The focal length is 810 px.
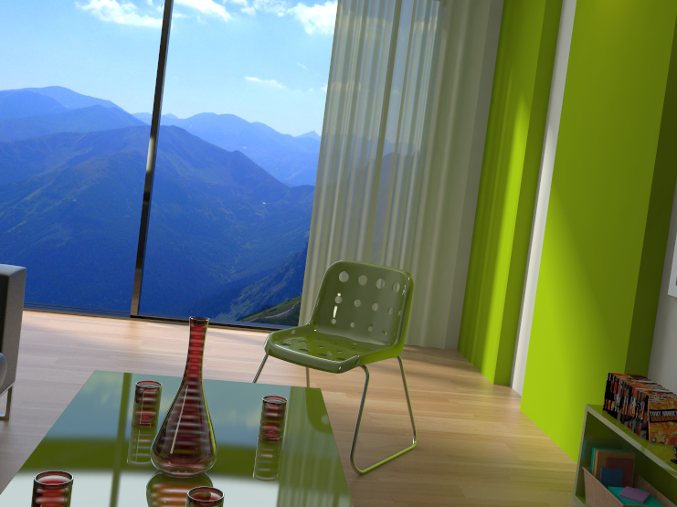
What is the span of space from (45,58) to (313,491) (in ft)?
32.9

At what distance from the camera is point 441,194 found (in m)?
5.45

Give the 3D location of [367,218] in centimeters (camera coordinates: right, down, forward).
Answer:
(20, -23, 541)

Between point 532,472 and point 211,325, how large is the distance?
2734mm

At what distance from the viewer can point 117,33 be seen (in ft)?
36.3

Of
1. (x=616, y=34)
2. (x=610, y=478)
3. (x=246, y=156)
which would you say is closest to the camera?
(x=610, y=478)

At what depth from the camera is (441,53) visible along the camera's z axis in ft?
17.6

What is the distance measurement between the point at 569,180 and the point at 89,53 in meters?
8.63

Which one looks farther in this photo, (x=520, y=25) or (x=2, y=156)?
(x=2, y=156)

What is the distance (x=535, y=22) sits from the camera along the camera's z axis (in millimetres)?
4756

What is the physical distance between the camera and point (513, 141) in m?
4.96

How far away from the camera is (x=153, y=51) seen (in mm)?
11193

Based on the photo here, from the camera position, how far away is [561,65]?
4542 millimetres

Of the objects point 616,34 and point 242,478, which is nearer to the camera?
point 242,478

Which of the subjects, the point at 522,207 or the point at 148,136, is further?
the point at 148,136

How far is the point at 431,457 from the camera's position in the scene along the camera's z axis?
11.4 ft

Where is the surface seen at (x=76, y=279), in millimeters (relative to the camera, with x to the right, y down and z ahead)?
(-3573, 342, 11344)

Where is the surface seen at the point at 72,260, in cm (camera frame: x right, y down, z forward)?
(-361, 9, 1130)

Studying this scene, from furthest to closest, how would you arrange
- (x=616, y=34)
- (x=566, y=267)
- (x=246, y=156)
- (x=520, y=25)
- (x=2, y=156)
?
(x=246, y=156) → (x=2, y=156) → (x=520, y=25) → (x=566, y=267) → (x=616, y=34)

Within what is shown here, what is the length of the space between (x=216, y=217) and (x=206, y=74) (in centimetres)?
201

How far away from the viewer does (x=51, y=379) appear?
13.0 ft

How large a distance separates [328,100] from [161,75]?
1104 millimetres

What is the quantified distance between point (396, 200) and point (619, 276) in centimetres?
230
